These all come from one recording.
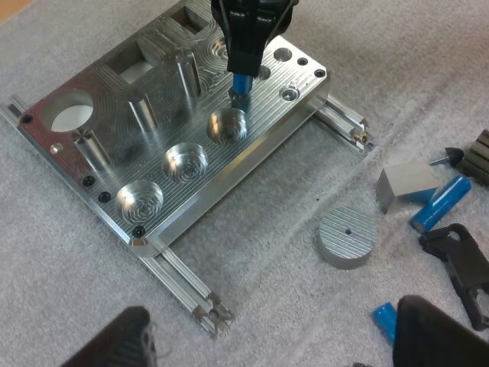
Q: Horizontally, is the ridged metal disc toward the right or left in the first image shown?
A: right
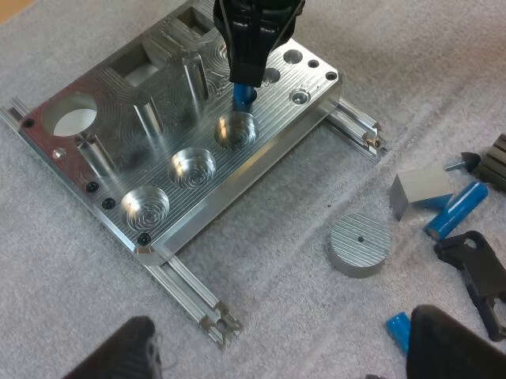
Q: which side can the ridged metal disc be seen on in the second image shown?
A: right
